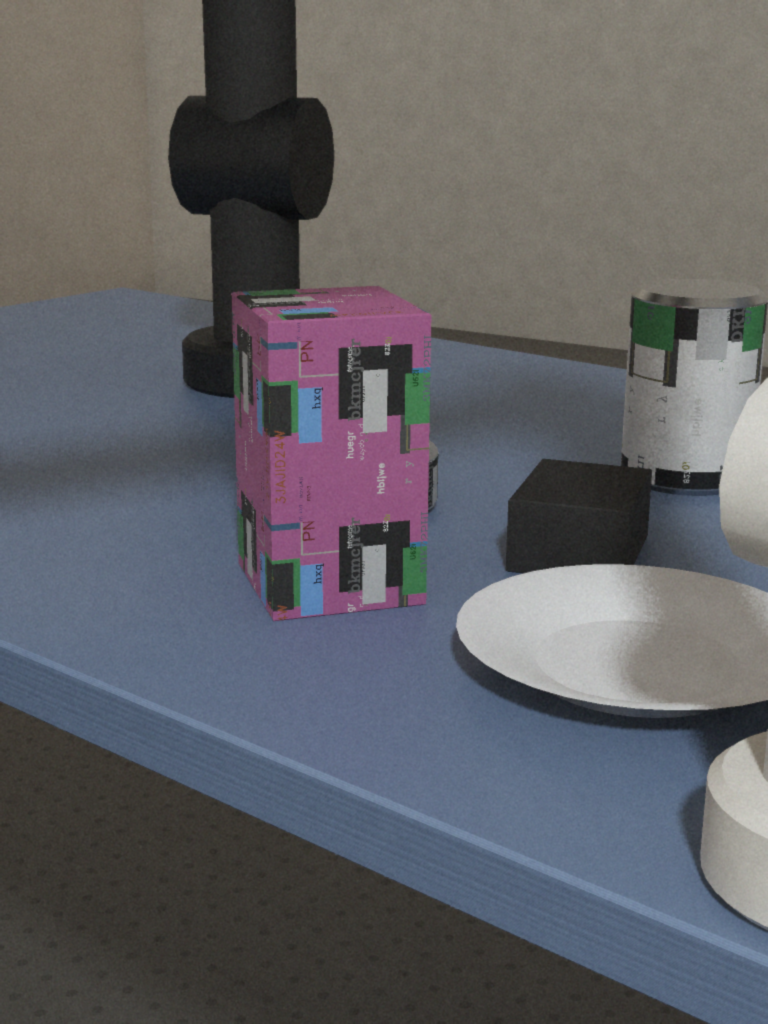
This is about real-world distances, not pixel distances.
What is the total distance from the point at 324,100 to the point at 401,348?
4258 mm

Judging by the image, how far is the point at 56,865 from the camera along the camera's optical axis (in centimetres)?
161.7

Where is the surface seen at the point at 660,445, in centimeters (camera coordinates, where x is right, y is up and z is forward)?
(15.2, 3.7, 78.6)

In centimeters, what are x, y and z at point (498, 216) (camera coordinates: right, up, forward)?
(35.7, 92.1, 444.4)

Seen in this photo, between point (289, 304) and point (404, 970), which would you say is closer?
point (289, 304)

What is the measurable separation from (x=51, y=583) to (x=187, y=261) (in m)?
4.591

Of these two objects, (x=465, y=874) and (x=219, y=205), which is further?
(x=219, y=205)

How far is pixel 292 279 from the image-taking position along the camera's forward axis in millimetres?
1005

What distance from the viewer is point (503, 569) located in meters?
0.680

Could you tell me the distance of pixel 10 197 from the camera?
4545 mm

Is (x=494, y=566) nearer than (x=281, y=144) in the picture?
Yes

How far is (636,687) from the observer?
1.795 feet

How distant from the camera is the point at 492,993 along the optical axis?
1.406 meters

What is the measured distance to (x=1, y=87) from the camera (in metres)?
4.436

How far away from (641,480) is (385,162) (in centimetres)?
406.1

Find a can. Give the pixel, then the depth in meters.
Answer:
(689, 378), 0.768 meters

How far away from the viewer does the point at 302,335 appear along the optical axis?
1.906 ft

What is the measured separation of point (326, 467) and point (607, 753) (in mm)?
176
